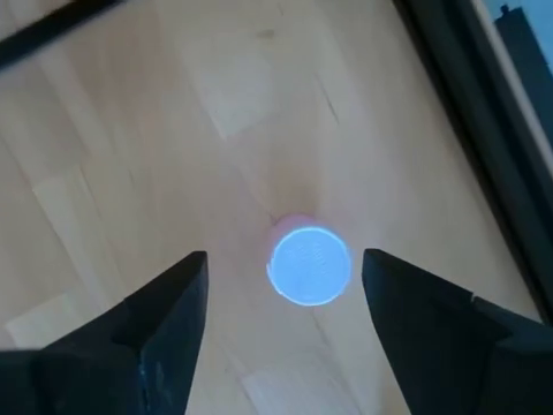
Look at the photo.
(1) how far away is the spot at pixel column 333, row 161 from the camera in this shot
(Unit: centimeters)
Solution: Somewhere near 18.0 cm.
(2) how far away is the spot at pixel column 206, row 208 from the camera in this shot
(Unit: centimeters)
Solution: Somewhere near 18.0 cm.
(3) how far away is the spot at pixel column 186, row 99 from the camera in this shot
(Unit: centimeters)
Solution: Somewhere near 17.5 cm.
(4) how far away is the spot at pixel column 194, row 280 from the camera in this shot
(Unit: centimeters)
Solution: Somewhere near 8.2 cm.
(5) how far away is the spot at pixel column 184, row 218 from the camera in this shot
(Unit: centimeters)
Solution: Somewhere near 18.0 cm.
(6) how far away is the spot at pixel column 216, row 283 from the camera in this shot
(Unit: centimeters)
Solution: Somewhere near 18.3 cm.
